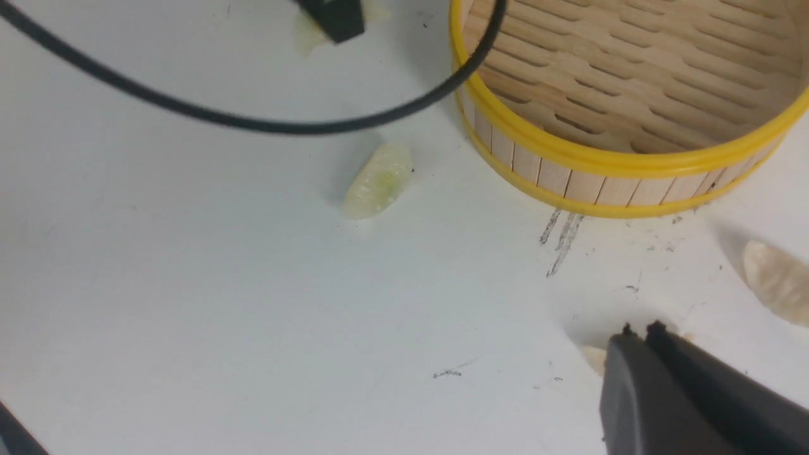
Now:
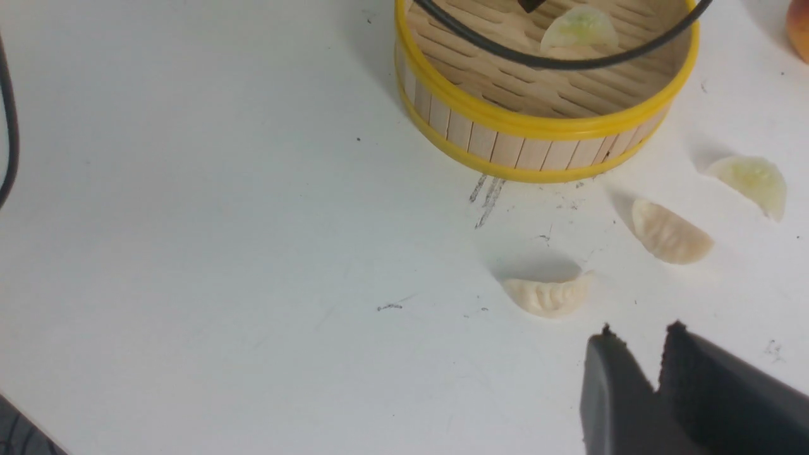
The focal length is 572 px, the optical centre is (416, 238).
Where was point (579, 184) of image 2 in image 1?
[676, 219]
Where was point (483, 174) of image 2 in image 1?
[556, 209]
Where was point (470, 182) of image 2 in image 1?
[541, 220]
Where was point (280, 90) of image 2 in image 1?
[326, 115]
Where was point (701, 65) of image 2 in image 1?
out of view
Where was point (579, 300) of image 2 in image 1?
hidden
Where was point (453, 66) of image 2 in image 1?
[520, 79]
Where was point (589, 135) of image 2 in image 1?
[689, 172]
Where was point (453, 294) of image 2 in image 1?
[520, 359]
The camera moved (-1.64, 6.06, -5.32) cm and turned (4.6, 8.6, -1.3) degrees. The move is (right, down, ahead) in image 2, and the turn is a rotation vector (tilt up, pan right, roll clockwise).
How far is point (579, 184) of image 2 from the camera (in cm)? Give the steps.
In image 1: (676, 219)
Lens distortion: small
Corrected for the turn = (676, 219) rotated by (-4.6, -8.6, 1.3) degrees = (578, 269)
Shift in y = 269 − 184 = 85 px
Pixels from centre = 269 − 238 = 31 px
Depth = (focal length × move down − pixels from centre × move ahead) / shift = (572 × 6.06 − 31 × (-5.32)) / 85 = (3466.32 − (-164.92)) / 85 = 3631.24 / 85 = 42.7 cm
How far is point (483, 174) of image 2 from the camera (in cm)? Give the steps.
In image 1: (556, 209)
Lens distortion: small
Corrected for the turn = (556, 209) rotated by (-4.6, -8.6, 1.3) degrees = (468, 257)
Shift in y = 257 − 174 = 83 px
Pixels from centre = 257 − 238 = 19 px
Depth = (focal length × move down − pixels from centre × move ahead) / shift = (572 × 6.06 − 19 × (-5.32)) / 83 = (3466.32 − (-101.08)) / 83 = 3567.4 / 83 = 43.0 cm
